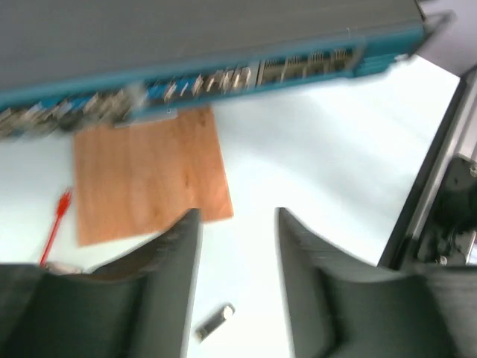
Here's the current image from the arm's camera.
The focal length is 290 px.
> At which pixel can you see a wooden board, and how far away, in centimeters?
column 149, row 171, 43.7cm
